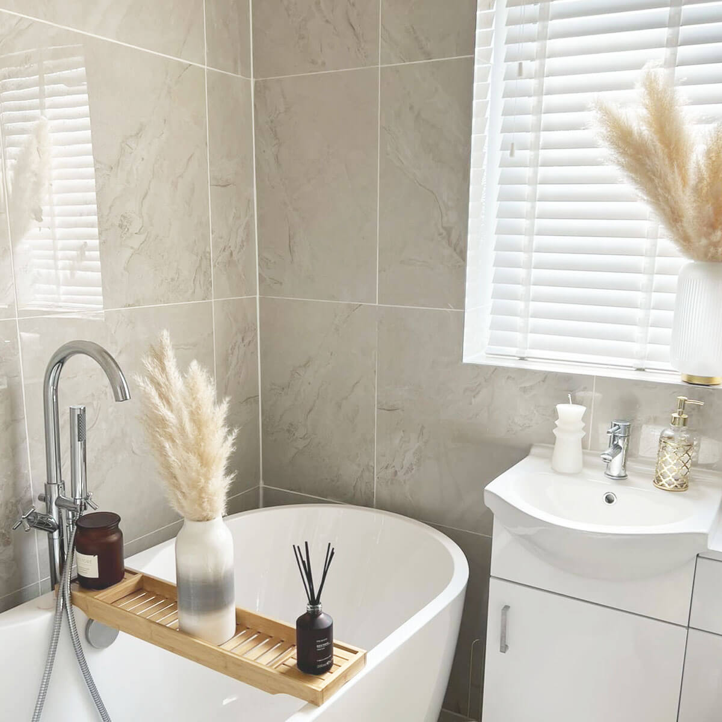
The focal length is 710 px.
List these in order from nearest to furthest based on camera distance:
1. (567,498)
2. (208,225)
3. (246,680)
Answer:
(246,680) → (567,498) → (208,225)

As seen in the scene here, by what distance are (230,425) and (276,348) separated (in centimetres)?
28

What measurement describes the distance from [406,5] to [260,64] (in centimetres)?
51

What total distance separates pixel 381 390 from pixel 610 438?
689mm

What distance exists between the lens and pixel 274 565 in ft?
6.93

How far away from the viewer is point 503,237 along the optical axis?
2002 millimetres

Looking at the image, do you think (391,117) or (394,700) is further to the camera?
(391,117)

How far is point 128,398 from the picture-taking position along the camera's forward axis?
140cm

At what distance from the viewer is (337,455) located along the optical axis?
224cm

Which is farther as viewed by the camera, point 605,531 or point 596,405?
point 596,405

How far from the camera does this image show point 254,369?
7.63ft

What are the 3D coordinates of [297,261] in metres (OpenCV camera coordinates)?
(-0.20, -0.31, 2.21)

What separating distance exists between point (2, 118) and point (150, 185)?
0.43m

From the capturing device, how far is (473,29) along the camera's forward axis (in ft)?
6.05

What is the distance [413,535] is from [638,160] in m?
1.14

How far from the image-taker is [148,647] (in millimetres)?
1735

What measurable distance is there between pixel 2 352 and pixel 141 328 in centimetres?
40

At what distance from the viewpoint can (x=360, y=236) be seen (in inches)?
82.4

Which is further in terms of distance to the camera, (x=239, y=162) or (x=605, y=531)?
(x=239, y=162)

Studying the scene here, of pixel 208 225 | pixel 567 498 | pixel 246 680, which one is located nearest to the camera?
pixel 246 680

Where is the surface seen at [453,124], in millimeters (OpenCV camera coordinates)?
(248, -632, 1906)

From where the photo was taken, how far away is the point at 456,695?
6.97 ft

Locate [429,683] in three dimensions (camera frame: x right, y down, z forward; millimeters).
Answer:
(154, 719, 1595)
